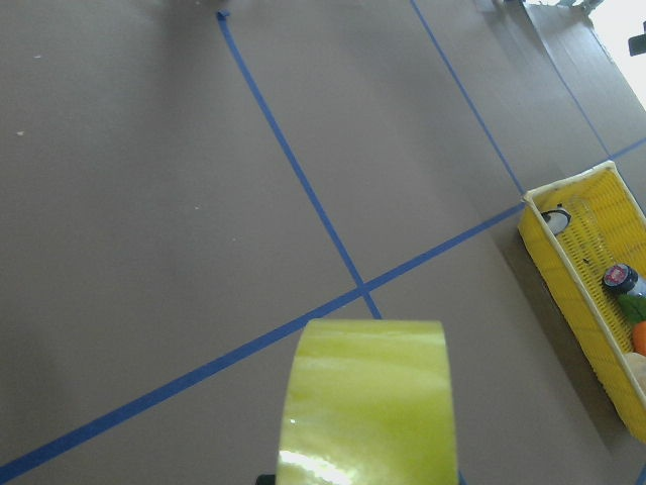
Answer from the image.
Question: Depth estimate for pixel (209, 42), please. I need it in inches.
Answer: 20.1 in.

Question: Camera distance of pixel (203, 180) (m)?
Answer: 0.443 m.

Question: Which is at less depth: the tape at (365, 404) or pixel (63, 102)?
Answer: The tape at (365, 404).

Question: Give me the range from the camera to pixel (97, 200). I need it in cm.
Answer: 38.3 cm.

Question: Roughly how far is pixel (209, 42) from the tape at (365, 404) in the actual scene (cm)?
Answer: 47.9 cm.

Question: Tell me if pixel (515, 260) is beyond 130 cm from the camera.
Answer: Nope.

